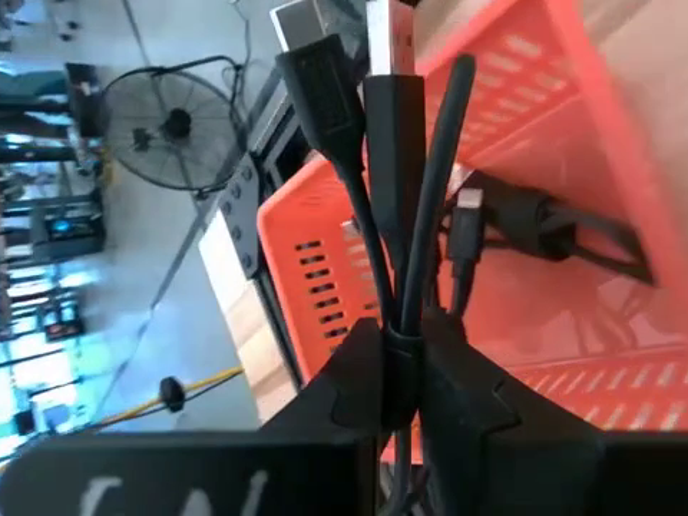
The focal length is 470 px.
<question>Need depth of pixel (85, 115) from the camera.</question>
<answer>3.582 m</answer>
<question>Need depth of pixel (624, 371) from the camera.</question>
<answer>0.151 m</answer>
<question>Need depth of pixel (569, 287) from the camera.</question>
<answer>0.159 m</answer>
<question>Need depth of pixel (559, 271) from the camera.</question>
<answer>0.161 m</answer>
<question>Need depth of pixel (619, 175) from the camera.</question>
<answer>0.090 m</answer>
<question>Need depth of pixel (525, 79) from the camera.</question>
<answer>0.134 m</answer>
